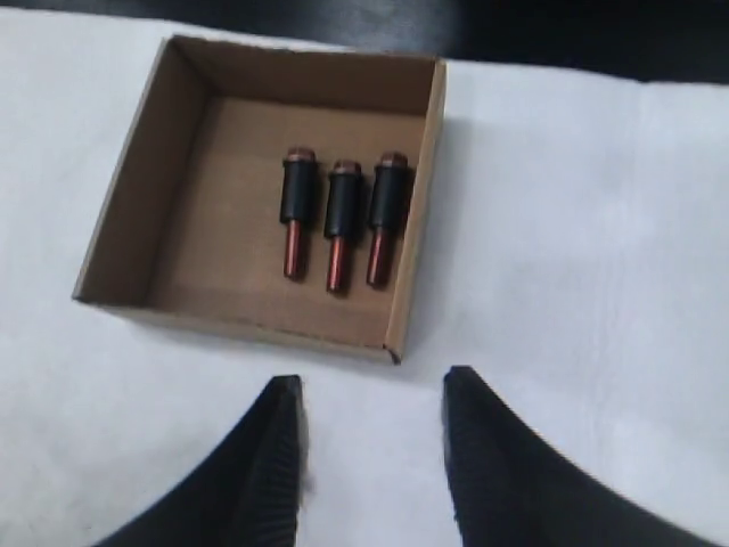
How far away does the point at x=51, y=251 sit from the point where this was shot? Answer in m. about 0.313 m
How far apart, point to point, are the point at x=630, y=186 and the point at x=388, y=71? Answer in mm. about 134 mm
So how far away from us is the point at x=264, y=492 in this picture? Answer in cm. about 8.7 cm
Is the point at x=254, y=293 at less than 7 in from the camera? no
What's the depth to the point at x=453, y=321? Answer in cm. about 27.5 cm
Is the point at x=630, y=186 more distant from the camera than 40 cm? no
